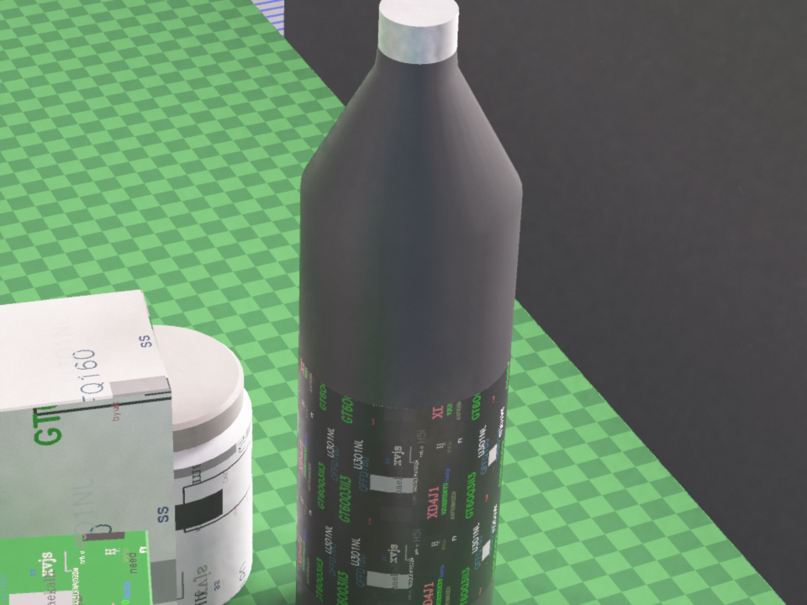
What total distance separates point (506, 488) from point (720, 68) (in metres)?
0.34

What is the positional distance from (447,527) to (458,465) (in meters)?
0.03

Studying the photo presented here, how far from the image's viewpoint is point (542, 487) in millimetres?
1162

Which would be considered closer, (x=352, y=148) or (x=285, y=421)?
(x=352, y=148)

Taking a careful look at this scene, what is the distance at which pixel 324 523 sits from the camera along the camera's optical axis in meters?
1.00

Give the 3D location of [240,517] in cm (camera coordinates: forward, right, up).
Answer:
(106.2, -7.2, -9.5)

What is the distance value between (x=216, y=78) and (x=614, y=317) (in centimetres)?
30.4

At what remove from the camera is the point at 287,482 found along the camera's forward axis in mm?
1159

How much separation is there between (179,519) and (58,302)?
14.8cm

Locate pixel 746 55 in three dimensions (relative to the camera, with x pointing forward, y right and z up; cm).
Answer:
(134.2, 19.3, 13.9)

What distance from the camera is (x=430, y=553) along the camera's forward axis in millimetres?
998

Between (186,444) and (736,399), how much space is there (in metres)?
0.51

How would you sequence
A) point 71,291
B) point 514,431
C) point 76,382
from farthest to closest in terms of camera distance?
point 71,291 > point 514,431 > point 76,382

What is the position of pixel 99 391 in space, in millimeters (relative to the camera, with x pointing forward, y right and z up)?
(879, -112, -33)

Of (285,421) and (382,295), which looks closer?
(382,295)

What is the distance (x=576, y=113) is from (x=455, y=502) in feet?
1.98

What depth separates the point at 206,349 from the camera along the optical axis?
105.6 cm

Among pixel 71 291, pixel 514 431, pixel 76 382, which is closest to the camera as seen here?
pixel 76 382

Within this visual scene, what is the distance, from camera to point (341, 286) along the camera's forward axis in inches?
36.64

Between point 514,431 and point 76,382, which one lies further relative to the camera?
point 514,431

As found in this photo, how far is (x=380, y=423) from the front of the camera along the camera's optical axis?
0.96 m

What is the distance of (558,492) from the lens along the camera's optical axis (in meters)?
1.16

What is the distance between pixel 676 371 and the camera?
4.923ft
